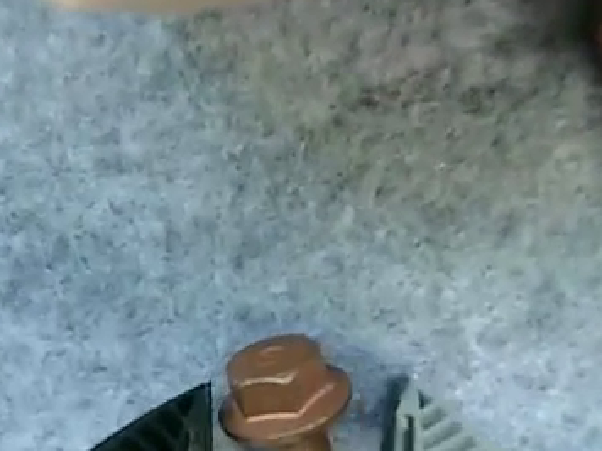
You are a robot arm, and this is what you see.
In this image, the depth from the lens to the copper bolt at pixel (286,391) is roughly 10.5 centimetres.
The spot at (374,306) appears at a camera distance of 11.1 centimetres.
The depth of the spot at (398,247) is 10.9 centimetres.
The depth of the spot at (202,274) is 10.9 centimetres.
